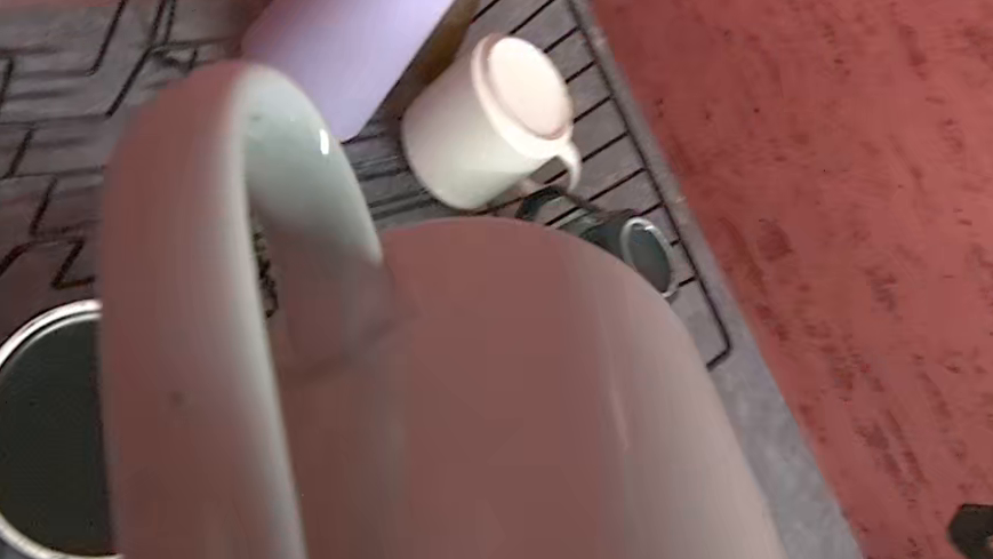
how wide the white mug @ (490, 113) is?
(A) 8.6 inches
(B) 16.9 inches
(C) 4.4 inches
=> C
